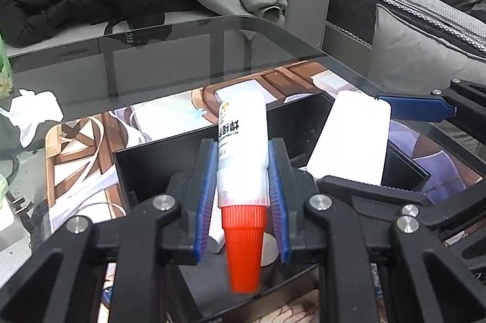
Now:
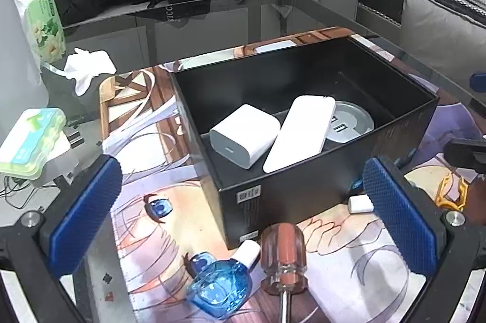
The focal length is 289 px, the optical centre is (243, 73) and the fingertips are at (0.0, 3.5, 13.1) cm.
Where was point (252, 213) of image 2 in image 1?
out of view
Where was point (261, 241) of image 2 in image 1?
out of view
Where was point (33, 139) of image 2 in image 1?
out of view
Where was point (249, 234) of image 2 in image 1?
out of view
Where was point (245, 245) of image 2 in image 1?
out of view
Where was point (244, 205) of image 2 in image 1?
out of view
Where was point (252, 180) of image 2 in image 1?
[211, 315]
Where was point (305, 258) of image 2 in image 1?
out of view
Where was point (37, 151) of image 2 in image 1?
out of view
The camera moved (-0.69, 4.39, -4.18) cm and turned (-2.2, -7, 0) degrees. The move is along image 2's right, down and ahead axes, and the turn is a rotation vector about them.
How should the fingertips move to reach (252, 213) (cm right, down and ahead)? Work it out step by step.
In image 1: out of view, so can't triangulate
Estimated depth: about 14.7 cm
Right of the camera: about 0.5 cm
Down from the camera: about 7.8 cm
From the fingertips = (right, down, depth) - fingertips = (0.5, 7.8, 14.7) - (0.0, 3.5, 13.1) = (0.5, 4.3, 1.6) cm
Between the fingers? no
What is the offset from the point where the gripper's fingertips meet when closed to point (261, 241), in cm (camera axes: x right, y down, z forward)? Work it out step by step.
In image 1: out of view, so can't triangulate
Estimated depth: about 15.8 cm
Right of the camera: about 1.1 cm
Down from the camera: about 10.5 cm
From the fingertips = (right, down, depth) - fingertips = (1.1, 10.5, 15.8) - (0.0, 3.5, 13.1) = (1.1, 7.0, 2.7) cm
Between the fingers? no
